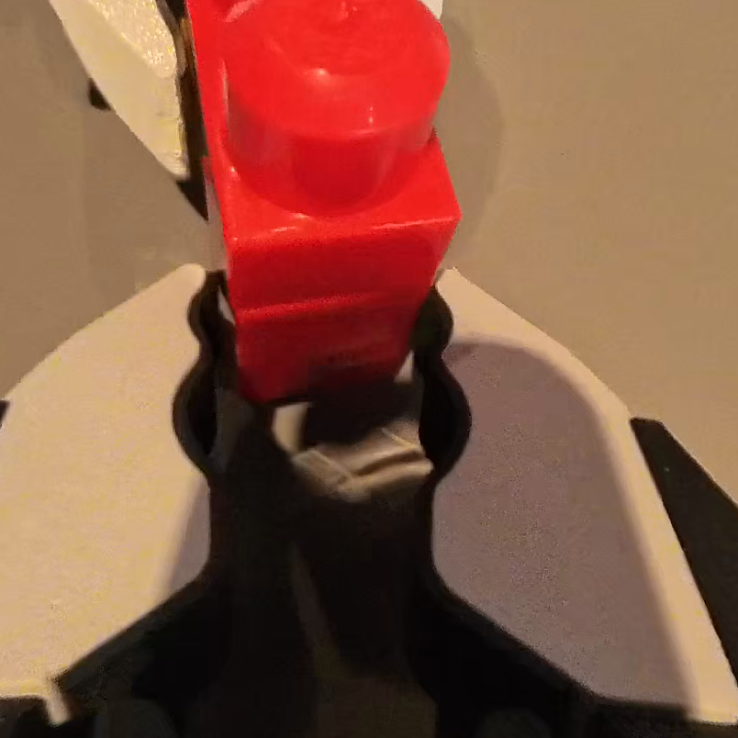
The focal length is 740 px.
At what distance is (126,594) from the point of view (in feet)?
0.230

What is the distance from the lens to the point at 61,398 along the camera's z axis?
0.091 metres

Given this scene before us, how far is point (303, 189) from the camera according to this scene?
0.294ft

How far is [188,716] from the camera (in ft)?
0.497

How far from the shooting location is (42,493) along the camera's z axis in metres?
0.079

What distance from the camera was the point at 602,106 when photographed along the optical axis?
17.8 cm
